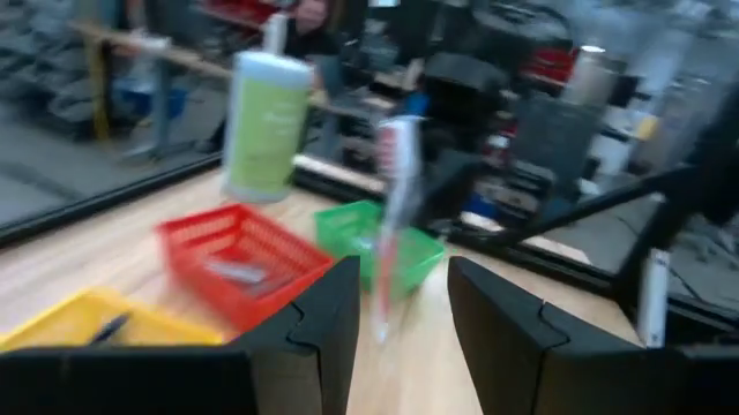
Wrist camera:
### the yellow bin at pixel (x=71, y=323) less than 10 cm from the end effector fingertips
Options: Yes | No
No

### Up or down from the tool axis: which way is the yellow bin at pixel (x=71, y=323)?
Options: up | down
down

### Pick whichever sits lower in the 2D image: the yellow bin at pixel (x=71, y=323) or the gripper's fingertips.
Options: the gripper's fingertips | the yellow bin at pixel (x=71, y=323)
the yellow bin at pixel (x=71, y=323)

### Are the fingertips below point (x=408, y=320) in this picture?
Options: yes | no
no

